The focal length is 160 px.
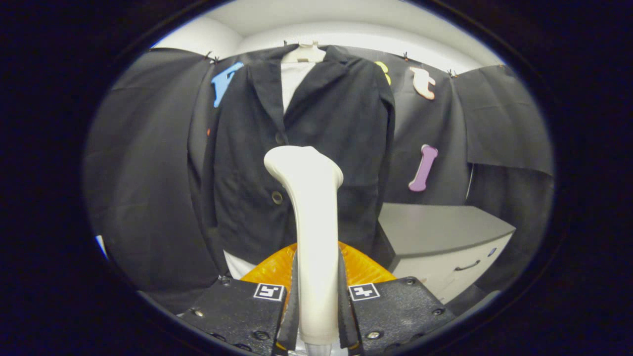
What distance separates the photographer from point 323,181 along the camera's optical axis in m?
0.14

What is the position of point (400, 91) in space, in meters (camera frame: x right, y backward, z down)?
(0.451, -0.678, -0.579)

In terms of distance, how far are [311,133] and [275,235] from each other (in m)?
0.24

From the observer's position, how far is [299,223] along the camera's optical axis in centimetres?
12.5

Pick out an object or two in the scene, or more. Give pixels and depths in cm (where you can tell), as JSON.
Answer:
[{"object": "steamer", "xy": [311, 217], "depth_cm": 12.3}, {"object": "grey cabinet", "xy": [445, 242], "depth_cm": 22.6}, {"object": "pale hanger", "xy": [307, 52]}, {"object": "jacket", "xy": [336, 112], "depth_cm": 29.1}, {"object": "white shirt", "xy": [293, 79], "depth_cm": 28.6}]

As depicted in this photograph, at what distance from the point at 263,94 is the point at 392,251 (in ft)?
1.40

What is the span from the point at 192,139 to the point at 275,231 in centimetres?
89.0

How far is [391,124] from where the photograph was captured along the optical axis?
0.995 ft

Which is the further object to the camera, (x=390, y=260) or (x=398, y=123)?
(x=398, y=123)

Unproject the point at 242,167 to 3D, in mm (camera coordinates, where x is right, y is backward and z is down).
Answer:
(-155, -284, -30)

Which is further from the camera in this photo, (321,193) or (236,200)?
(236,200)

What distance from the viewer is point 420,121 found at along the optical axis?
705mm

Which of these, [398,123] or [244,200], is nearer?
[244,200]

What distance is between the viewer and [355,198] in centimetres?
28.2

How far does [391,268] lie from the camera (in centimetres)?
22.2

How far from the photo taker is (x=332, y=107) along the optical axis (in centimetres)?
28.9

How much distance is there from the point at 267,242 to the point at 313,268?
22.9 centimetres

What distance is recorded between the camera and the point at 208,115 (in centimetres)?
71.2
